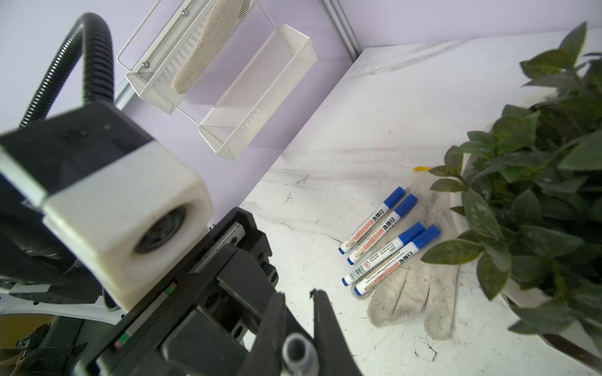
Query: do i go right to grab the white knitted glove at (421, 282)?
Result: Yep
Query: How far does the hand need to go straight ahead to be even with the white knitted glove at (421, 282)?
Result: Approx. 12.1 cm
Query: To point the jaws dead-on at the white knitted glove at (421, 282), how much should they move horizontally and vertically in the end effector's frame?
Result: 15.8 cm to the right; 13.8 cm down
